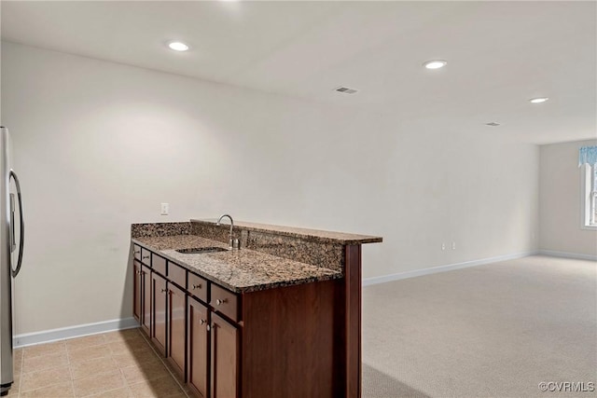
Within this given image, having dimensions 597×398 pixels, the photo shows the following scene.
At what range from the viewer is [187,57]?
134 inches

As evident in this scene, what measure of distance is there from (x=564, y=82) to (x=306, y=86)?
108 inches

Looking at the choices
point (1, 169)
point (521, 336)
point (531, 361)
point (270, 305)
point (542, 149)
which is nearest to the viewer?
point (270, 305)

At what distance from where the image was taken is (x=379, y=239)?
211 centimetres

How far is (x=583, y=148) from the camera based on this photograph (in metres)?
7.67

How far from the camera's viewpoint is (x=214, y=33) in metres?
2.90

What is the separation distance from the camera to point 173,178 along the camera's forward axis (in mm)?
3879

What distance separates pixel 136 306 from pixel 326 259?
224 cm

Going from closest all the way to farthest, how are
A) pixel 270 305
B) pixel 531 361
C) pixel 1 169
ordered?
1. pixel 270 305
2. pixel 1 169
3. pixel 531 361

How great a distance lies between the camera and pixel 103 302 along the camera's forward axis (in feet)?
11.7

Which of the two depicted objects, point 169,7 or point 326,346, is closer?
point 326,346

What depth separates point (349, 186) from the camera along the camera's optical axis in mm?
5230

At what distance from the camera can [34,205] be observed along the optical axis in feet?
10.6

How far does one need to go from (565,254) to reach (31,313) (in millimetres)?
9294

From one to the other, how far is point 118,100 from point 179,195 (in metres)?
1.07

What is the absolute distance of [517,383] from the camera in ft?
8.50

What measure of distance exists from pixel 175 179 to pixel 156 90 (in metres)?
0.90

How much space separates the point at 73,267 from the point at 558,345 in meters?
4.33

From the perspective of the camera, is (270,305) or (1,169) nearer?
(270,305)

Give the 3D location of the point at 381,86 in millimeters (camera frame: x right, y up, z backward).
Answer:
(927, 1253, -4195)

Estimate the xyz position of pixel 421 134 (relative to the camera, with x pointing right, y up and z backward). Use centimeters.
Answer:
(196, 103, -602)

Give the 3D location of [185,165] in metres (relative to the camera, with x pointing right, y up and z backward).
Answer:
(-1.18, 0.35, -3.94)

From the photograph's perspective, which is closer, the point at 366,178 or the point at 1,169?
the point at 1,169
